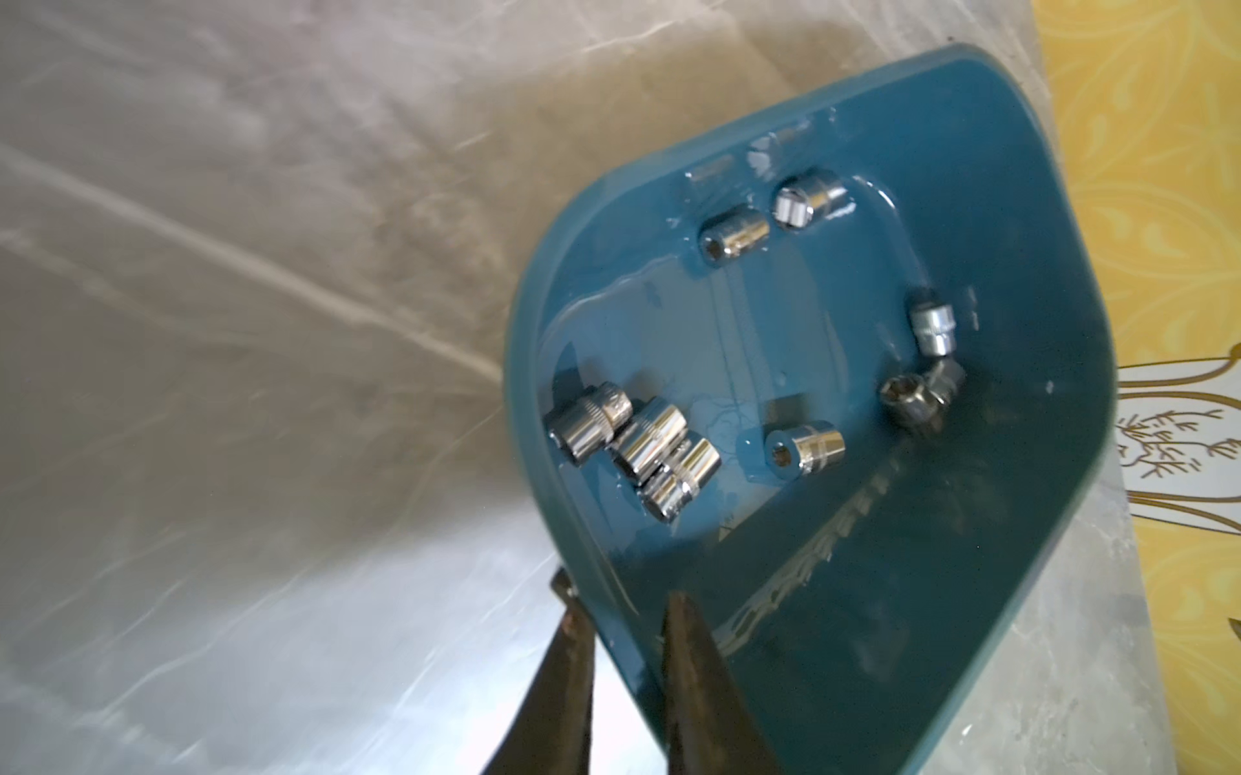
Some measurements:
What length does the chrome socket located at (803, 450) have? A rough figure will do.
Approximately 32 mm.
